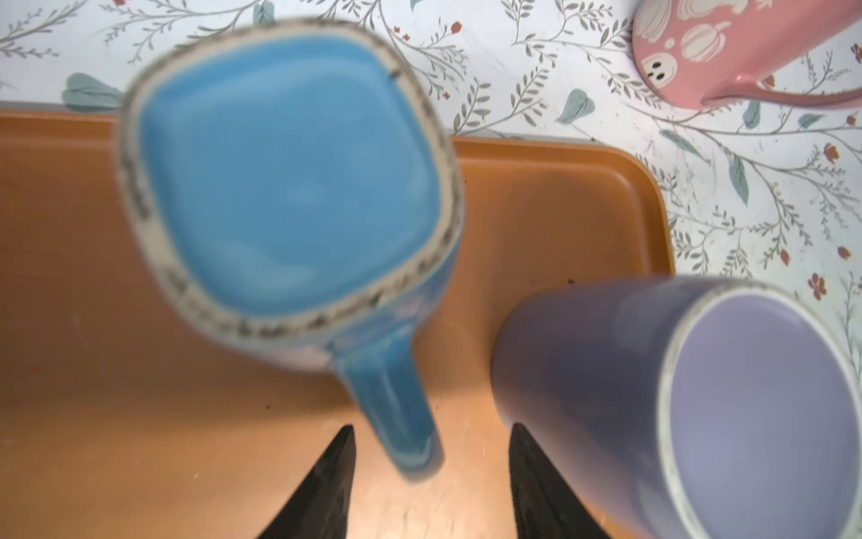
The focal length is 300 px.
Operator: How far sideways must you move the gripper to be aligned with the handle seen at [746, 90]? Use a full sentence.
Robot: Lining my fingers up with the handle seen at [746, 90] takes a sideways move of 7.3 inches to the right.
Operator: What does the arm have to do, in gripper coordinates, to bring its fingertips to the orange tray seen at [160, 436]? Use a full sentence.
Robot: In the end effector's own frame, reaching the orange tray seen at [160, 436] takes a move of 4.4 inches to the left, 1.1 inches down and 0.9 inches forward.
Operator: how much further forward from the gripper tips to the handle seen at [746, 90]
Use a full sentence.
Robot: The forward distance from the fingertips along the tool axis to the handle seen at [746, 90] is 5.4 inches.
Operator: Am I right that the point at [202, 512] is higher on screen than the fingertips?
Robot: No.
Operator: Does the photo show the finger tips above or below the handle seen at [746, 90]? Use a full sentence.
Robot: The finger tips appear below the handle seen at [746, 90] in the photo.
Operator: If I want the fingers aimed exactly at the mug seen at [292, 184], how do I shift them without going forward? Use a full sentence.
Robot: For a straight-on approach to the mug seen at [292, 184], shift the end effector 0.9 inches to the left and 3.0 inches up.
